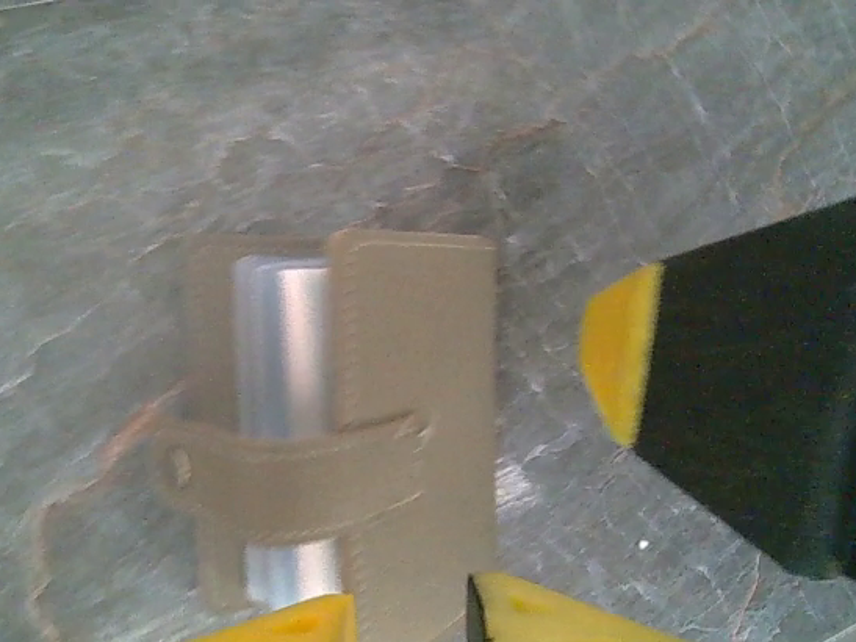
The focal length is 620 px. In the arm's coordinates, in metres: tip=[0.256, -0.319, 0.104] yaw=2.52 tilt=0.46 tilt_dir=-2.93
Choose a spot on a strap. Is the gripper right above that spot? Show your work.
Strap: at (293, 478)
Going straight down, the gripper lands at: (354, 522)
Error right in the picture ≈ -0.013 m
Error up in the picture ≈ 0.011 m
Picture right, in the arm's axes = (cos(yaw), sin(yaw)) = (cos(2.52), sin(2.52)) = (-0.813, 0.582)
Picture up, in the arm's axes = (-sin(yaw), cos(yaw)) = (-0.582, -0.813)
Move = error right × picture right + error up × picture up = -0.013 × (-0.813, 0.582) + 0.011 × (-0.582, -0.813) = (0.004, -0.017) m
Target = tip + move = (0.256, -0.319) + (0.004, -0.017) = (0.260, -0.336) m
Length of the move = √(0.004² + (-0.017)²) = 0.017 m
Lined up (within 0.02 m)? 0.017 < 0.02, so yes
